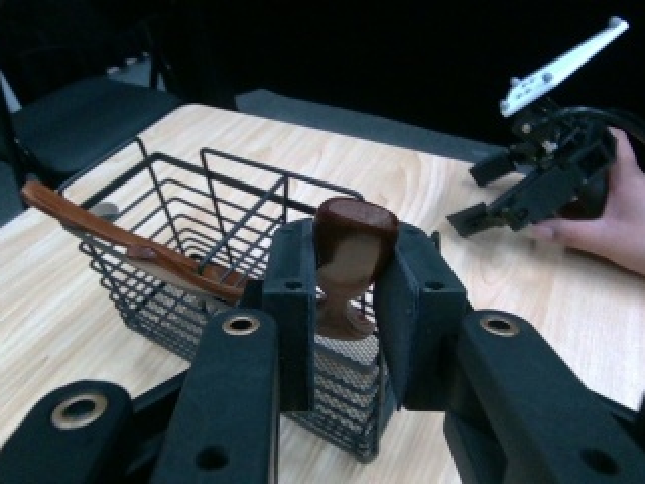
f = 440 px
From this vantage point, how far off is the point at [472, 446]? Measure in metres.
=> 0.070 metres
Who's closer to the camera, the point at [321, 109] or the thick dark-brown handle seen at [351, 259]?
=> the thick dark-brown handle seen at [351, 259]
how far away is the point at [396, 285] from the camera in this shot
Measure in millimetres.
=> 90 millimetres
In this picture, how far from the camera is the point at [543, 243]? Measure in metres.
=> 0.398 metres
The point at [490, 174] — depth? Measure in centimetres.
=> 45.1 centimetres
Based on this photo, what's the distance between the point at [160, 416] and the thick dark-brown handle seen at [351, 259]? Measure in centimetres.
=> 5.0 centimetres
